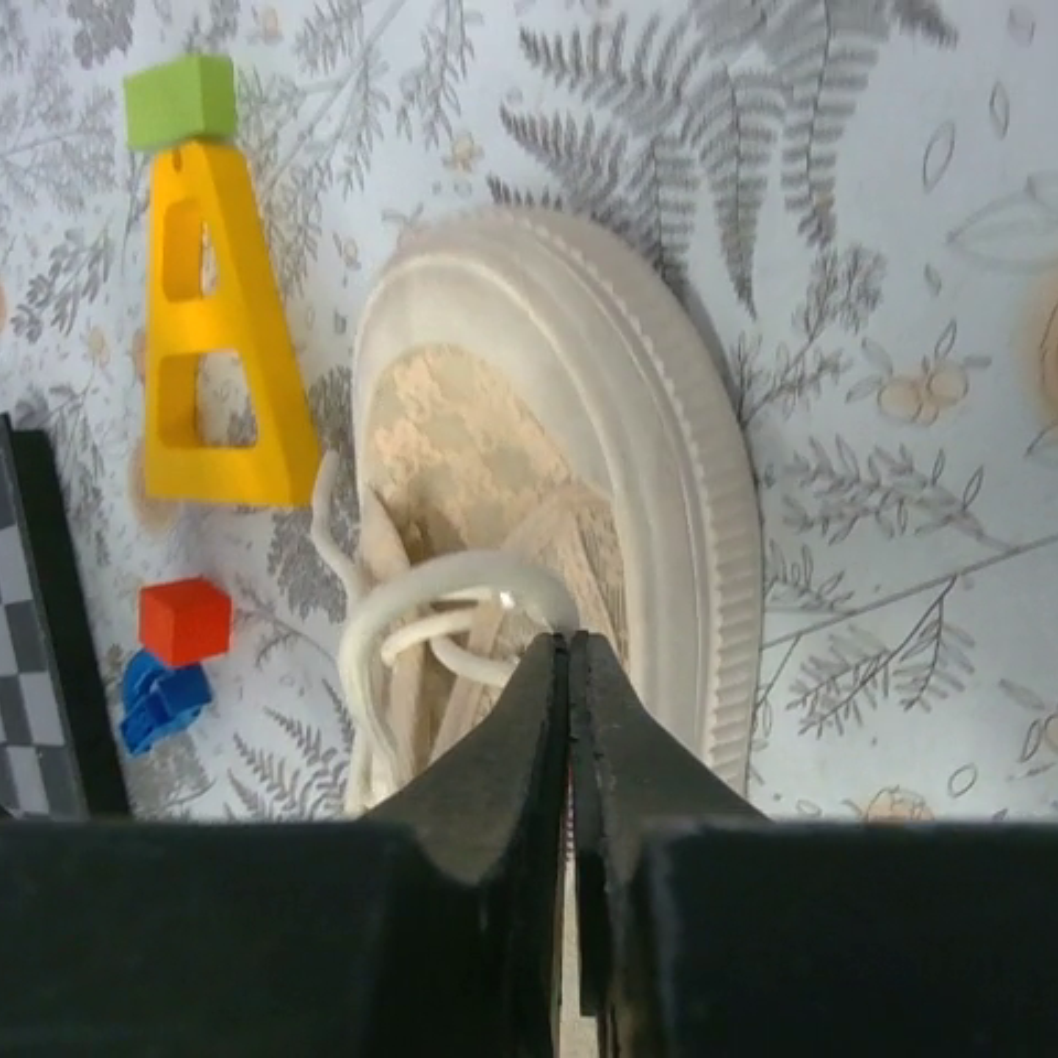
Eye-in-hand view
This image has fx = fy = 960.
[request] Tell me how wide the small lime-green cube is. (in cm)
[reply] 2.6 cm
